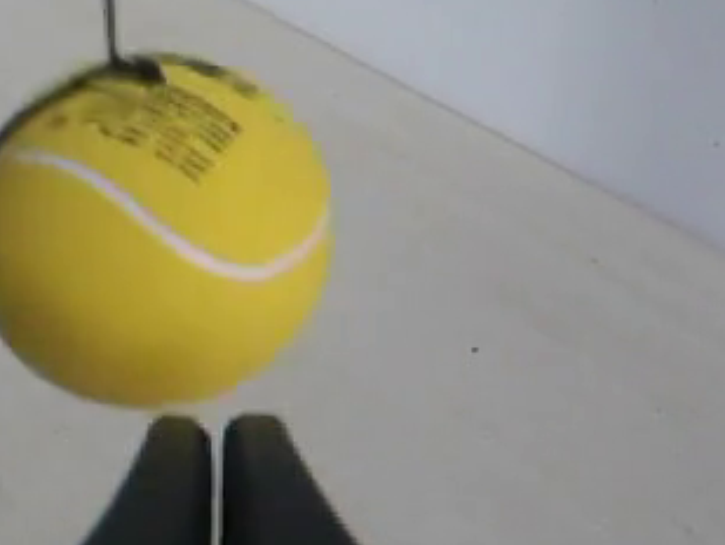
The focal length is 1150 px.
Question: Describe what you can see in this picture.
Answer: A yellow ball with a curved white line and dark printing, with a thin dark cord at its top, is near the dark tips of my gripper, against a plain pale background.

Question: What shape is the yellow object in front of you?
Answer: The yellow object is round, like a sphere.

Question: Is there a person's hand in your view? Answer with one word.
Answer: No

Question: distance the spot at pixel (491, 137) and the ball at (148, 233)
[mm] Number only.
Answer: 487

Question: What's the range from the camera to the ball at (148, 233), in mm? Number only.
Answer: 114

